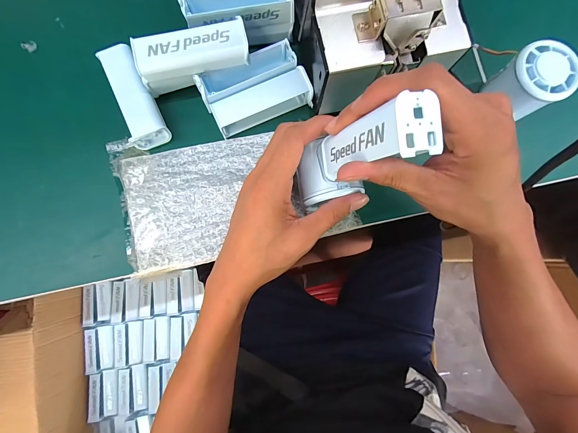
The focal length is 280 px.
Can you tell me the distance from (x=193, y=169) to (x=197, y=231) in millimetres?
64

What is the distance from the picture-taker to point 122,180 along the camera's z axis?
29.0 cm

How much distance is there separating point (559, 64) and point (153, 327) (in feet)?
2.723

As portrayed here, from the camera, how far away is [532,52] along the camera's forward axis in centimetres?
25.6

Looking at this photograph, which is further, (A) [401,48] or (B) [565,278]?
(B) [565,278]

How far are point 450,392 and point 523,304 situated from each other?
2.876 feet

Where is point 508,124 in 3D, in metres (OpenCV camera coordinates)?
(0.115, -0.048, 0.149)

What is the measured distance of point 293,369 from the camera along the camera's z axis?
0.398 m

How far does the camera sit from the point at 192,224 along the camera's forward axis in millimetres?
286

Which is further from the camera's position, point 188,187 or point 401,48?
point 188,187

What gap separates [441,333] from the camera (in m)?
0.918

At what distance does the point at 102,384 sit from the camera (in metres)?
0.679

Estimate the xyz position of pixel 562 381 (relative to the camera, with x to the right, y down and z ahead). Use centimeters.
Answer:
(24.9, 15.1, 25.9)

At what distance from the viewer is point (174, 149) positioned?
29.6 centimetres

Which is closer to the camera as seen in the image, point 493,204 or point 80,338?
point 493,204

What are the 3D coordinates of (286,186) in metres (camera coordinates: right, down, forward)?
(-0.002, -0.023, 0.217)

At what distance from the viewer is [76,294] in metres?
0.688

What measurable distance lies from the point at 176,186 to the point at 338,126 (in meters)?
0.177

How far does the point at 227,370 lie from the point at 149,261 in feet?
0.443

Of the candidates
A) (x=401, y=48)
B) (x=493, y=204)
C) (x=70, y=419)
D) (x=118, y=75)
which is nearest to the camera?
(x=493, y=204)

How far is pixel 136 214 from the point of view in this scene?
0.938 ft

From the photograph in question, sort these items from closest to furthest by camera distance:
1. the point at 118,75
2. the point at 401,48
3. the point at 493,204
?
1. the point at 493,204
2. the point at 401,48
3. the point at 118,75
